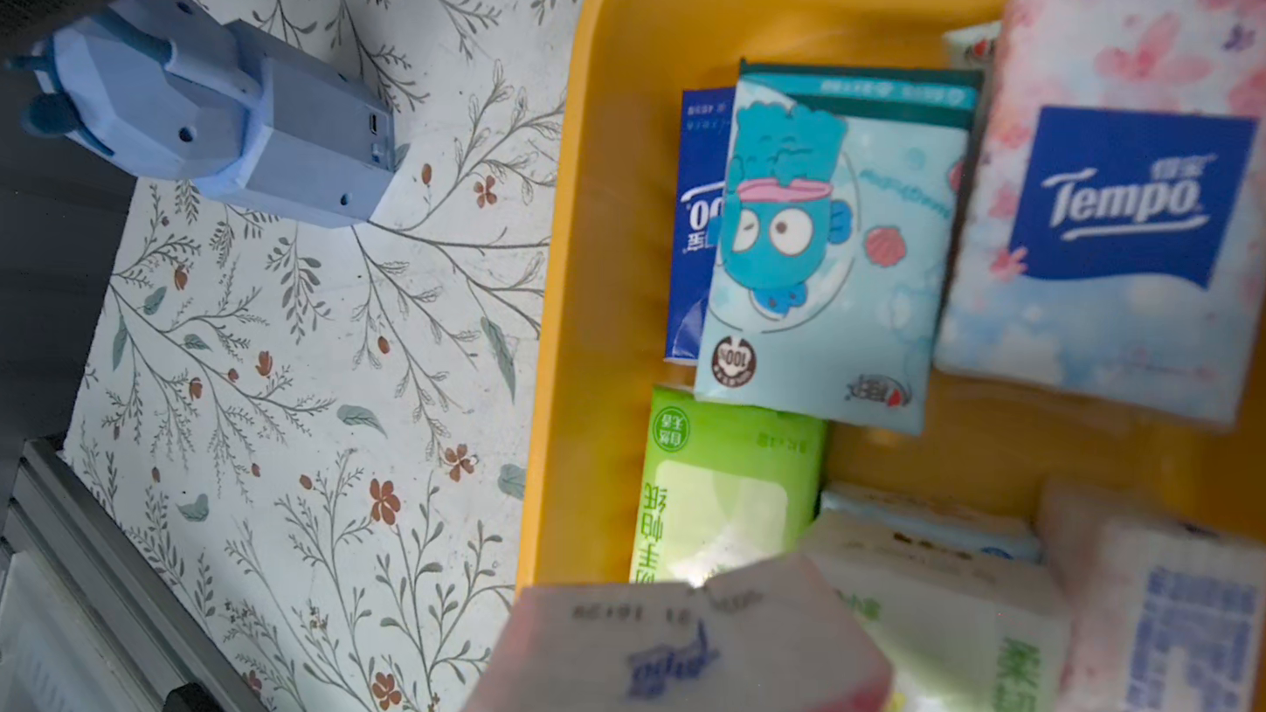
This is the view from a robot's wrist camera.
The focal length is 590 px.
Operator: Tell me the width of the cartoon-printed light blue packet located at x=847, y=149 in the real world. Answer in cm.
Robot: ~5 centimeters.
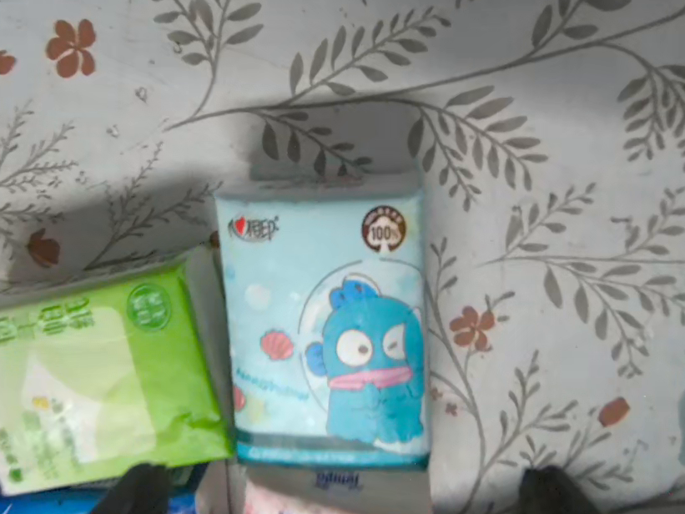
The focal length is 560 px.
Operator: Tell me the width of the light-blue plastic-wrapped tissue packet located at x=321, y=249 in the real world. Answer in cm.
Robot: ~5 centimeters.
